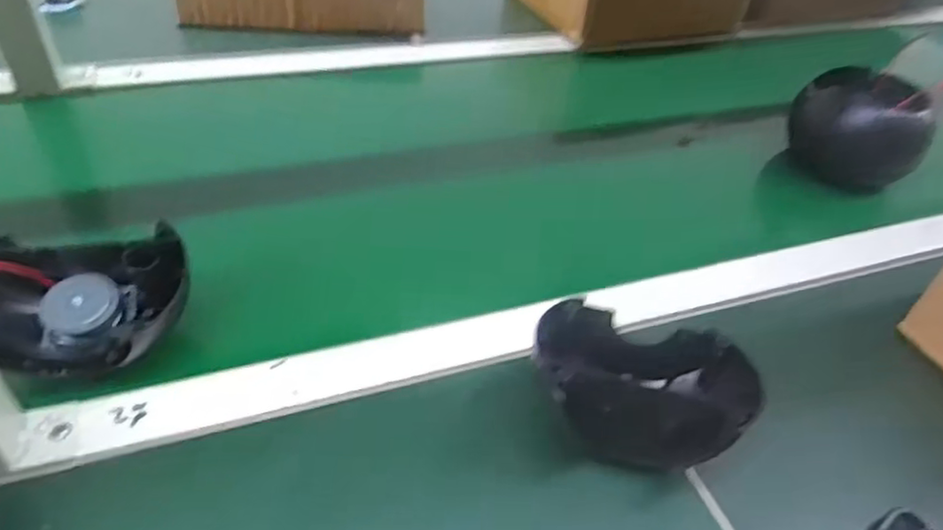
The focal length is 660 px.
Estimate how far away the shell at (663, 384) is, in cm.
40.5
